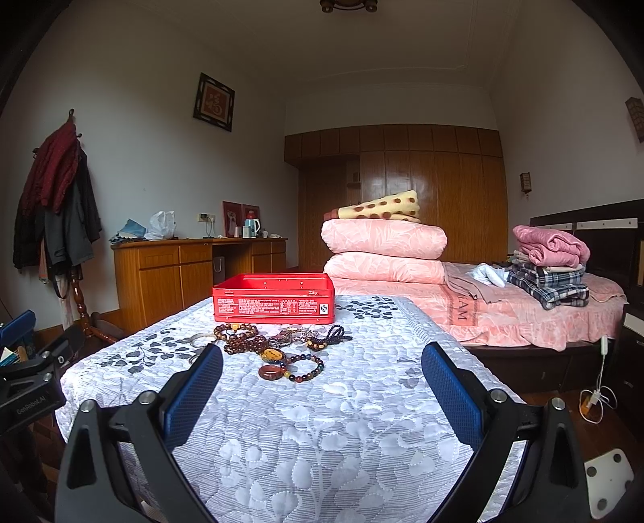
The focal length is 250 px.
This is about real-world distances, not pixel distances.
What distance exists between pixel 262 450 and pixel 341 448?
6.3 centimetres

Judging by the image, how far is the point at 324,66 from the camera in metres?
2.851

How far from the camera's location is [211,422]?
0.588 feet

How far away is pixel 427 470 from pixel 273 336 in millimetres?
327

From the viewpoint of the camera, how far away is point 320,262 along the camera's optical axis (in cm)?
450.3

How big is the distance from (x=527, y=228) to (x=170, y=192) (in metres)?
2.833

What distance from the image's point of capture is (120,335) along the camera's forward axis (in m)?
1.275

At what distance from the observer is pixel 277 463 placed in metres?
0.146

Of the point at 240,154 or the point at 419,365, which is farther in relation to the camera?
the point at 240,154

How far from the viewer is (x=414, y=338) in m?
0.385

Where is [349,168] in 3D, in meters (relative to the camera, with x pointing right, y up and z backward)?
(0.460, 1.782, -3.884)

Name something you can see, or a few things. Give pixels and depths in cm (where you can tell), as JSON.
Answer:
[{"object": "multicoloured bead bracelet", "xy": [307, 368]}, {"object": "reddish ring", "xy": [271, 373]}, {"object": "dark knotted cord", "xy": [336, 336]}, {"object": "red tin", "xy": [274, 298], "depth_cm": 46.1}]

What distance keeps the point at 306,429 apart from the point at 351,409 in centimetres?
5.1

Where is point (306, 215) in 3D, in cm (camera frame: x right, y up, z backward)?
(-29.3, 109.2, -453.9)

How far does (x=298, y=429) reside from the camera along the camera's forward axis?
0.603ft

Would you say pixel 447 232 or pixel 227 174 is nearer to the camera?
pixel 227 174

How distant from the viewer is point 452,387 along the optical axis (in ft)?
0.245

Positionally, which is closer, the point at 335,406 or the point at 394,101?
the point at 335,406
